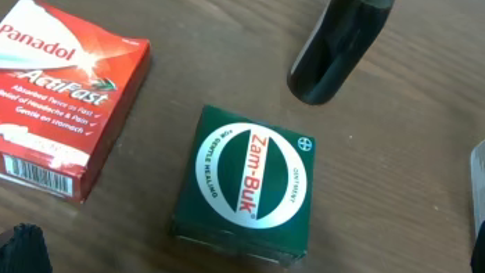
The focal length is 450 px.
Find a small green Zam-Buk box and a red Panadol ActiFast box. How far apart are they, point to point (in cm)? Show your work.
Small green Zam-Buk box: at (250, 183), depth ≈ 21.3 cm
Red Panadol ActiFast box: at (36, 93), depth ≈ 20.4 cm
Gap in the image plane ≈ 10.6 cm
Depth gap = 21.3 - 20.4 = 0.9 cm
Total distance = √(gap in the image plane² + depth gap²) = √(10.6² + 0.9²) = 10.6 cm
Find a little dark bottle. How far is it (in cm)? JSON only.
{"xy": [341, 38], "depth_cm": 24.5}
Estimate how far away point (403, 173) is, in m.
0.275
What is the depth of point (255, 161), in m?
0.221
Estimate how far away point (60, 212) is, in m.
0.205
